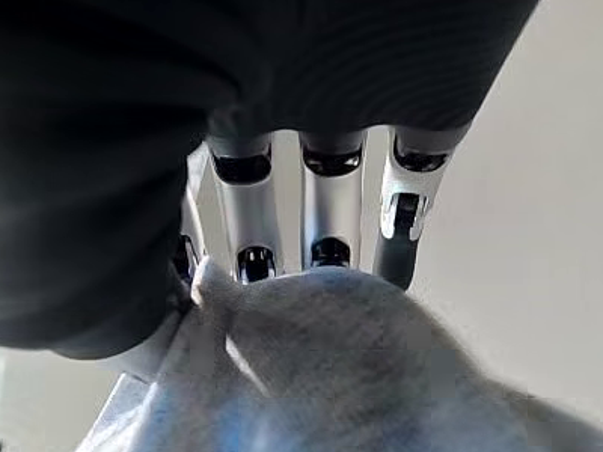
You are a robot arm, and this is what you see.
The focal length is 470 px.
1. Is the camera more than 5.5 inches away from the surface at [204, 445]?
No
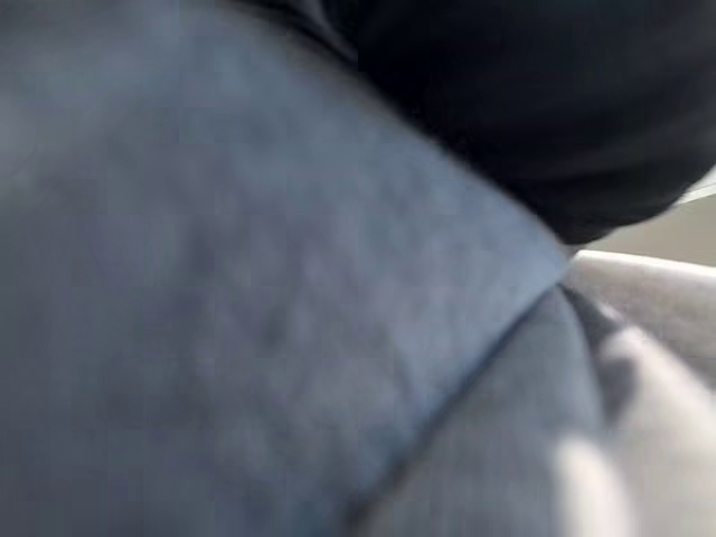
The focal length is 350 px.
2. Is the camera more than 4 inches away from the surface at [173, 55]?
No
